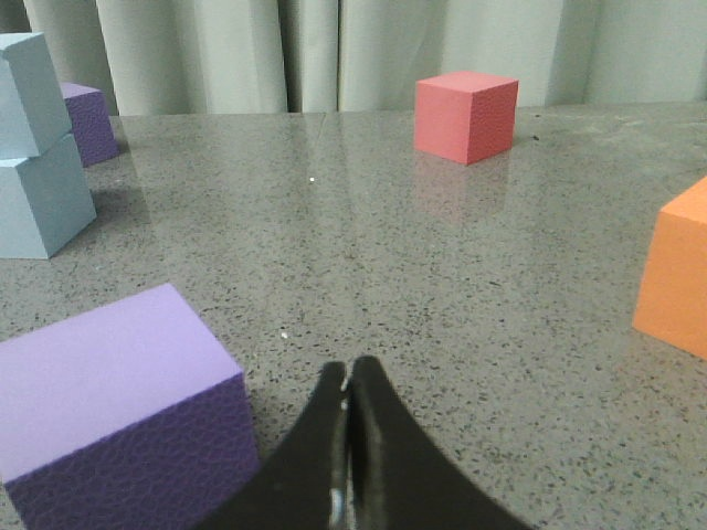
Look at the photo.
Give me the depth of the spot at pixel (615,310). I'd estimate 10.7 in.
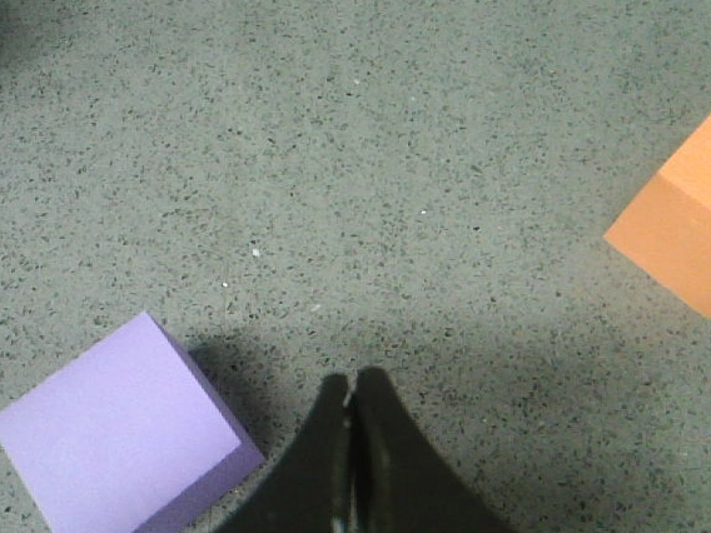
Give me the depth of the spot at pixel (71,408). I'd estimate 8.2 in.
